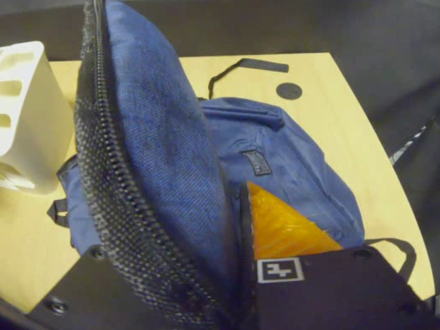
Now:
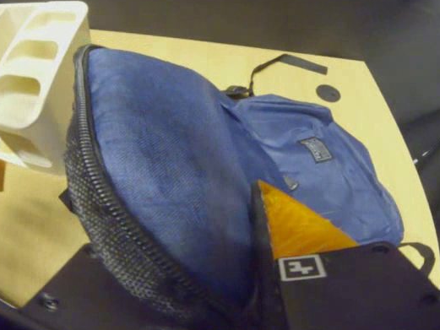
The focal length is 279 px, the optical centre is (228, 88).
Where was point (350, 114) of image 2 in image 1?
[313, 110]
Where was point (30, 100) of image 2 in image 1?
[5, 132]
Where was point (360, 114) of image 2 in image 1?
[324, 108]
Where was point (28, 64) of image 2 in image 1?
[0, 103]
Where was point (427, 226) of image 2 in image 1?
[406, 216]
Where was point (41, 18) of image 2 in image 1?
[8, 60]
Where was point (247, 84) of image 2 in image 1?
[206, 94]
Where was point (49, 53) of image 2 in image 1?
[15, 91]
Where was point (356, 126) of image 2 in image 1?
[319, 122]
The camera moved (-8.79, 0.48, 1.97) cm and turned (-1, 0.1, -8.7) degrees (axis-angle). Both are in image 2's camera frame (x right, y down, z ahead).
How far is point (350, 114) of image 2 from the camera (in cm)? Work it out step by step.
Same point in image 1: (313, 110)
Lens distortion: too large to triangulate
Depth by eye ≈ 54.3 cm
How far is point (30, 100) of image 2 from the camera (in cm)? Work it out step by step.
Same point in image 1: (5, 132)
Lens distortion: too large to triangulate
Depth by eye ≈ 30.4 cm
